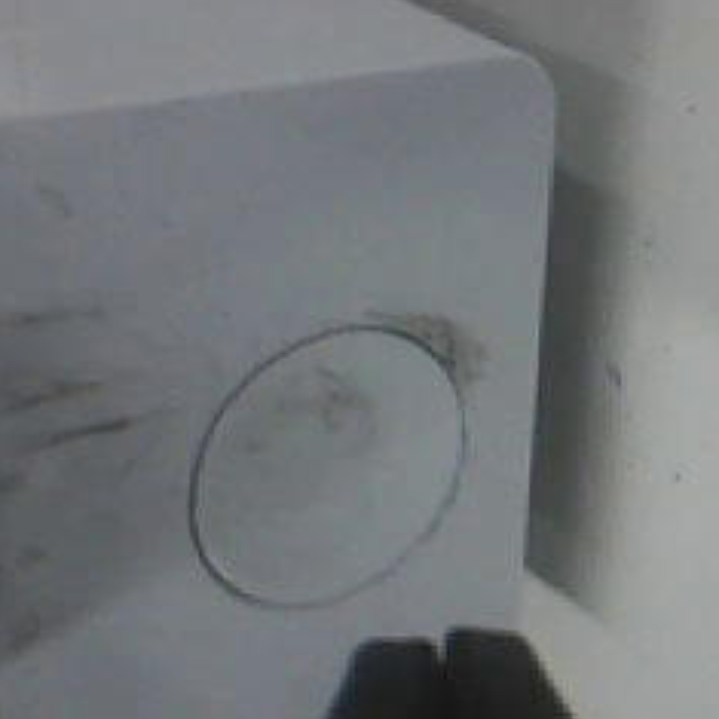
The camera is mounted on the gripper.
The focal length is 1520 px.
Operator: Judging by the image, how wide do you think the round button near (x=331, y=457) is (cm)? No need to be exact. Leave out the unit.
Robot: 3
